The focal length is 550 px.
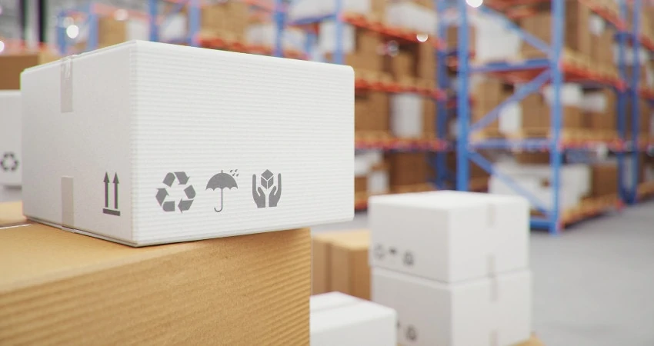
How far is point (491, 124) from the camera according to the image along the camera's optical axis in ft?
19.9

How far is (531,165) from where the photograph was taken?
6.06 meters

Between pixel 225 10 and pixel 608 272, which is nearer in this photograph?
pixel 608 272

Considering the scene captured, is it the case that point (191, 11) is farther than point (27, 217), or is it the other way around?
point (191, 11)

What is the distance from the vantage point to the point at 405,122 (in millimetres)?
7598

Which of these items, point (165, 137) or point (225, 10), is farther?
point (225, 10)

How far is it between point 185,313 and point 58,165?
0.48 m

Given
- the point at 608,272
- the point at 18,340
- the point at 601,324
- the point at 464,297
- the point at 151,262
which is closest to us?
the point at 18,340

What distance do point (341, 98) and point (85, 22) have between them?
8654mm

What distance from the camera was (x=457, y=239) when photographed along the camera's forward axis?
1.94 metres

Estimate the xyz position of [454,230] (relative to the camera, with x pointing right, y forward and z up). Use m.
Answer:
(0.45, 1.93, -0.20)

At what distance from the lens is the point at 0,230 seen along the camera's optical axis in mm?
1215

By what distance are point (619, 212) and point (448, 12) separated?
407 centimetres

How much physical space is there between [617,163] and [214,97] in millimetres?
8168

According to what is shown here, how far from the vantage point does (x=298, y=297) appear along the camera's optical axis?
1.29 meters

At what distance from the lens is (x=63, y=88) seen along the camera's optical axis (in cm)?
120

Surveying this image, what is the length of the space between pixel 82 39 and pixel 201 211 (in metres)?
8.73

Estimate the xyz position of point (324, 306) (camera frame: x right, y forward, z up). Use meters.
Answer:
(-0.01, 1.72, -0.42)

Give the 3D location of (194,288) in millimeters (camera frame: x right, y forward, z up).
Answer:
(-251, 1043, -219)

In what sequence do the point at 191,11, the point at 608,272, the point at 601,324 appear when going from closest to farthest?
the point at 601,324, the point at 608,272, the point at 191,11

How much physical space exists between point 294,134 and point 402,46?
7543 millimetres

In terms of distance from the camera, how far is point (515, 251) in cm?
217

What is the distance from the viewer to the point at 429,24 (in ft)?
27.0
